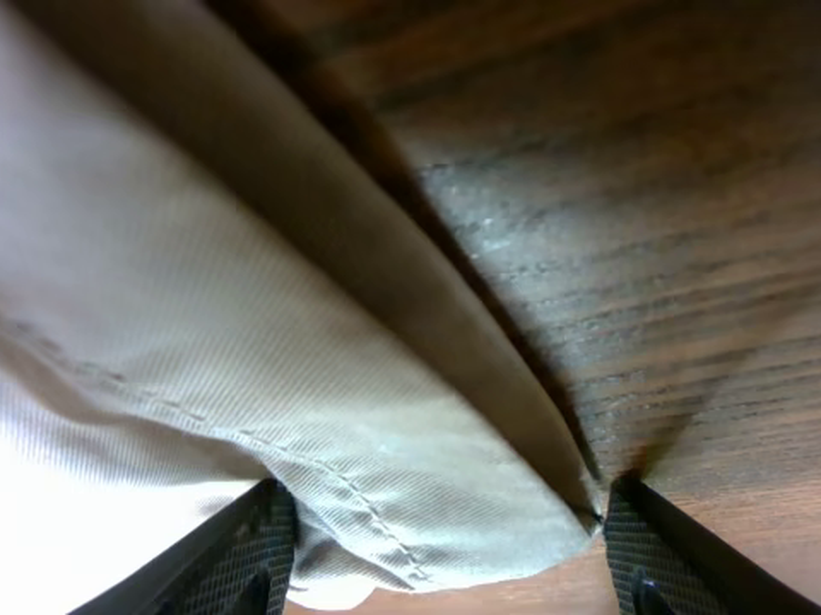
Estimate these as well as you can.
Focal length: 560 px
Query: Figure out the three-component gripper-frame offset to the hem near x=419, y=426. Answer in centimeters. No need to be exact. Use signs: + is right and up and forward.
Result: (+0, +3, -1)
